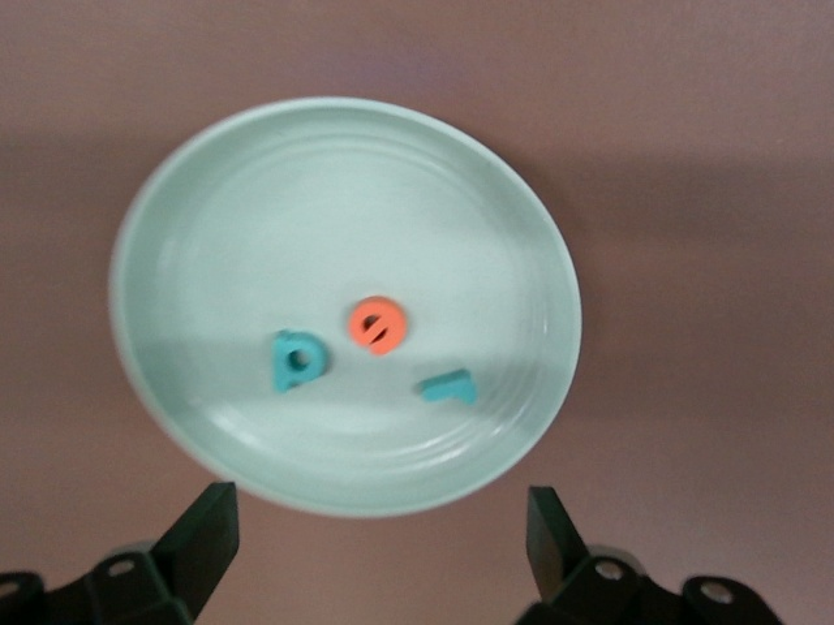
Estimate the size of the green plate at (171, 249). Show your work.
True size ≈ 19.7 cm
Edges: (119, 236), (570, 377)
Size in pixels = √((570 - 119)² + (377 - 236)²) = 473 px
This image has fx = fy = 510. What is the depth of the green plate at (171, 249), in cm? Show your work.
Depth = focal length · true size / size in pixels = 510 · 19.7 / 473 = 21.2 cm
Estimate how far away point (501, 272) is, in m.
0.219
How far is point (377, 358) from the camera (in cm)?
24.2
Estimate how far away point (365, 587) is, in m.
0.321
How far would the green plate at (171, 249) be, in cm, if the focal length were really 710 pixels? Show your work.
Depth = focal length · true size / size in pixels = 710 · 19.7 / 473 = 29.6 cm
